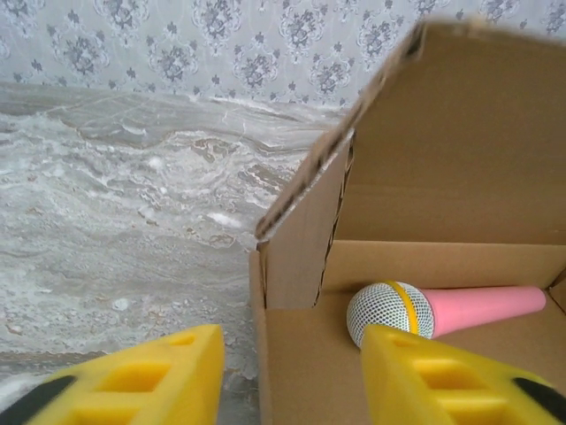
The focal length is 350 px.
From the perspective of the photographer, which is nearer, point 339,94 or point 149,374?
point 149,374

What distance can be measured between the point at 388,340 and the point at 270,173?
1.052 ft

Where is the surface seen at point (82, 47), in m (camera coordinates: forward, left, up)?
(0.448, 0.267, 0.216)

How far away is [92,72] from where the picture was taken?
0.470 metres

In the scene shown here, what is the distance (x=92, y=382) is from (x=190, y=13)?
0.487m

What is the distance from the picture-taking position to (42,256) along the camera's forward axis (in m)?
0.262

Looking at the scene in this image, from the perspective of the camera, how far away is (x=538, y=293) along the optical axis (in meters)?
0.288

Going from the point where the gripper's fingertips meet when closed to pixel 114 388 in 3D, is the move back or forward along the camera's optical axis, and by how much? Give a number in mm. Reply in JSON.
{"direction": "back", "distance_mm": 25}

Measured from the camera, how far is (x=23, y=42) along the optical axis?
433 millimetres

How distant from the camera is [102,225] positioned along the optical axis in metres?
0.294

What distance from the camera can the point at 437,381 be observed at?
70 mm

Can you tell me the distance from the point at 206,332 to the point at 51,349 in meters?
0.192

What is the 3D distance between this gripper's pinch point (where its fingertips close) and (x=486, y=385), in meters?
0.047

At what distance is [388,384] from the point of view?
74mm

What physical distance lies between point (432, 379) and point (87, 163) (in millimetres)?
374

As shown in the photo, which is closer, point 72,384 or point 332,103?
point 72,384

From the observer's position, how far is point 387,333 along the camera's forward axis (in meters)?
0.081

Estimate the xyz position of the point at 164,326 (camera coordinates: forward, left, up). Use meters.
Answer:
(0.238, 0.084, -0.078)

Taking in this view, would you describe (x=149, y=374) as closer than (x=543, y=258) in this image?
Yes

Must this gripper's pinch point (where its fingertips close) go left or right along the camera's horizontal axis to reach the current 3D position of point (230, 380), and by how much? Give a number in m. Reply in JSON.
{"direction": "left", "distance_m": 0.038}

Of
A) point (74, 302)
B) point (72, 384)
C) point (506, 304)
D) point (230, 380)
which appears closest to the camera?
point (72, 384)

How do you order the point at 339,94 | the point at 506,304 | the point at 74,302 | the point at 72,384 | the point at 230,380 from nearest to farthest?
1. the point at 72,384
2. the point at 230,380
3. the point at 74,302
4. the point at 506,304
5. the point at 339,94

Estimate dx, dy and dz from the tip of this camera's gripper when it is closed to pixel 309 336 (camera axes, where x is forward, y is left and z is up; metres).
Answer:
(0.152, -0.014, -0.052)

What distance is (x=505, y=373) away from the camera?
0.209 ft

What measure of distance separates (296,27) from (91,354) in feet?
1.493

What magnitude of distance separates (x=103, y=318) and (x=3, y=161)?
0.215 meters

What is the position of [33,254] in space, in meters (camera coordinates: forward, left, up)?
(0.262, 0.194, -0.032)
